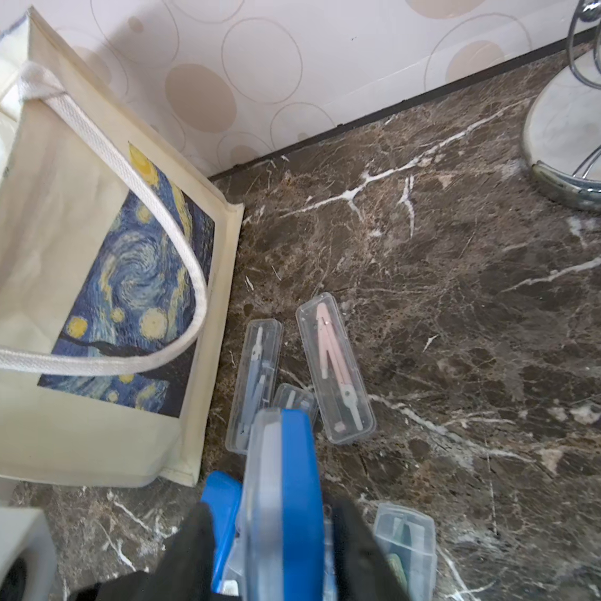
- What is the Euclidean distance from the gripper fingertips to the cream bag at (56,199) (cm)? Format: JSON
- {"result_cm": 25.7}
